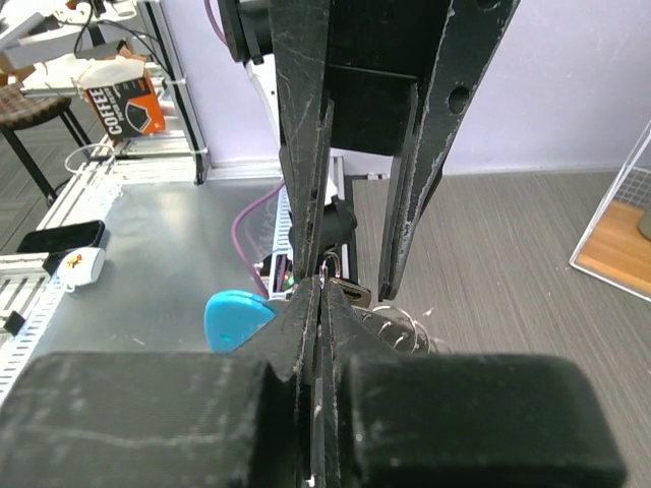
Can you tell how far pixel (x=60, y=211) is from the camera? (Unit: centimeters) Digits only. 77.5
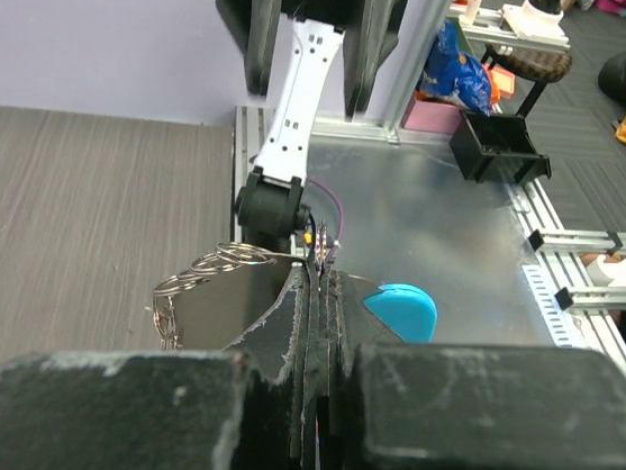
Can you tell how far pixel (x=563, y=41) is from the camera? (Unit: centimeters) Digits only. 119.3
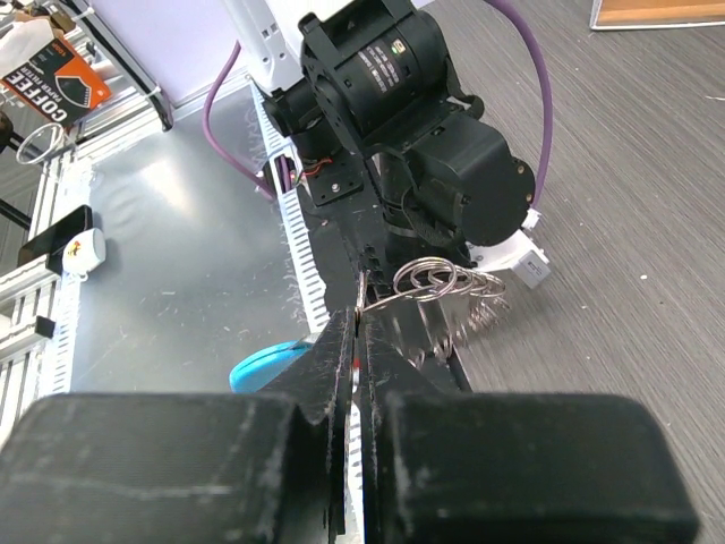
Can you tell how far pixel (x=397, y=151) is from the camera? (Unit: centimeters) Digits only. 27.2
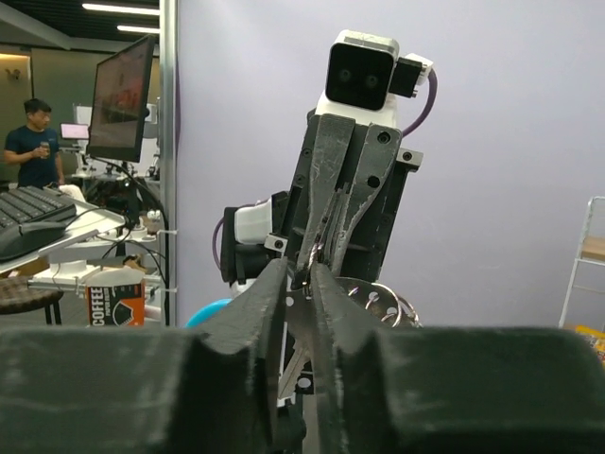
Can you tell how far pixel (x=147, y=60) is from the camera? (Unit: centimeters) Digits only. 58.7
